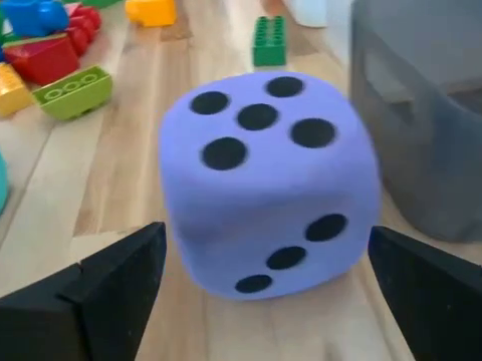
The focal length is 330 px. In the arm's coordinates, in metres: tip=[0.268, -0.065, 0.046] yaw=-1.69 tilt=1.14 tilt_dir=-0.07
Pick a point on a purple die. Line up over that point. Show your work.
Purple die: at (268, 159)
Where the gripper would land: (270, 255)
Gap right in the picture ≈ 0.002 m
Gap up in the picture ≈ 0.018 m
Picture right, in the arm's axes = (cos(yaw), sin(yaw)) = (cos(-1.69), sin(-1.69)) = (-0.119, -0.993)
Picture up, in the arm's axes = (-sin(yaw), cos(yaw)) = (0.993, -0.119)
Move = gap right * picture right + gap up * picture up = 0.002 * (-0.119, -0.993) + 0.018 * (0.993, -0.119) = (0.018, -0.004) m
Goal = tip + move = (0.268, -0.065) + (0.018, -0.004) = (0.286, -0.069) m
Length of the move = sqrt(0.018^2 + (-0.004)^2) = 0.018 m
Already lined up (within 0.02 m)? 0.018 < 0.02, so yes
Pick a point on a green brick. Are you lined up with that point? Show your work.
Green brick: at (268, 48)
Where the gripper would land: (270, 255)
Gap right in the picture ≈ 0.013 m
Gap up in the picture ≈ 0.236 m
Picture right, in the arm's axes = (cos(yaw), sin(yaw)) = (cos(-1.69), sin(-1.69)) = (-0.119, -0.993)
Picture up, in the arm's axes = (-sin(yaw), cos(yaw)) = (0.993, -0.119)
Move = gap right * picture right + gap up * picture up = 0.013 * (-0.119, -0.993) + 0.236 * (0.993, -0.119) = (0.233, -0.041) m
Goal = tip + move = (0.268, -0.065) + (0.233, -0.041) = (0.501, -0.106) m
Length of the move = sqrt(0.233^2 + (-0.041)^2) = 0.237 m
Lined up (within 0.02 m)? 0.237 >= 0.02, so no
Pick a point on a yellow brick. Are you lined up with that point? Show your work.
Yellow brick: at (4, 89)
Where the gripper would land: (270, 255)
Gap right in the picture ≈ -0.228 m
Gap up in the picture ≈ 0.202 m
Picture right, in the arm's axes = (cos(yaw), sin(yaw)) = (cos(-1.69), sin(-1.69)) = (-0.119, -0.993)
Picture up, in the arm's axes = (-sin(yaw), cos(yaw)) = (0.993, -0.119)
Move = gap right * picture right + gap up * picture up = -0.228 * (-0.119, -0.993) + 0.202 * (0.993, -0.119) = (0.228, 0.202) m
Goal = tip + move = (0.268, -0.065) + (0.228, 0.202) = (0.496, 0.137) m
Length of the move = sqrt(0.228^2 + 0.202^2) = 0.305 m
Lined up (within 0.02 m)? 0.305 >= 0.02, so no
